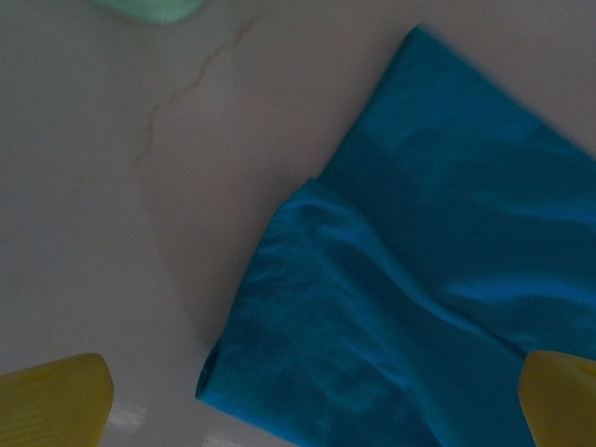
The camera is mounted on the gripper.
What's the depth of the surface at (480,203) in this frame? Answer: 21.1 centimetres
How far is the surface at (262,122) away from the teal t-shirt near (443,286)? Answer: 12.5 centimetres
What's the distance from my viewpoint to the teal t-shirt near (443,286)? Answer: 21.3 centimetres
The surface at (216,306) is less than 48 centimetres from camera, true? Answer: Yep
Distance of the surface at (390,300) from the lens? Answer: 21.0 centimetres
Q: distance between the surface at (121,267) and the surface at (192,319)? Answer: 4.2 centimetres
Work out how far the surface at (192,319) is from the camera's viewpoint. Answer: 20.5 centimetres
